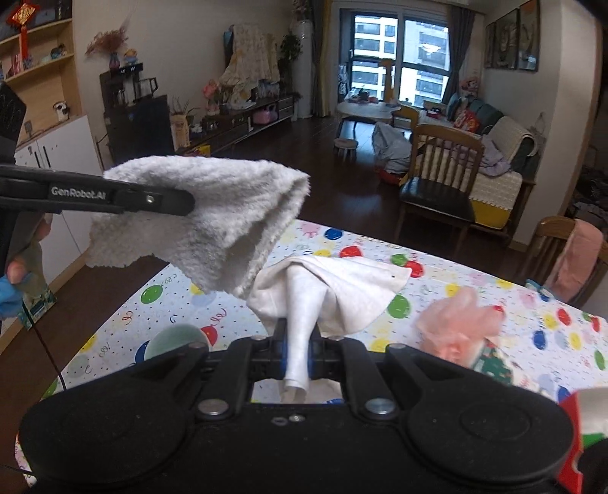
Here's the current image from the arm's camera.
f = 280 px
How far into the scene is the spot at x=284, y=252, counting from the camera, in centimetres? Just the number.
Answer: 55.7
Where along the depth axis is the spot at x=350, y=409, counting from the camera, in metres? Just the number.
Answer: 0.056
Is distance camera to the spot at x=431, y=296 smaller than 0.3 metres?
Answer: Nope
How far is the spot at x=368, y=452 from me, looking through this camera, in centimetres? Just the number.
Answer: 4.4
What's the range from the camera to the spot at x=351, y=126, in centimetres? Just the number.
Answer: 344.0
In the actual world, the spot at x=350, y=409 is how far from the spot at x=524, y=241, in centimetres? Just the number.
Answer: 229.3
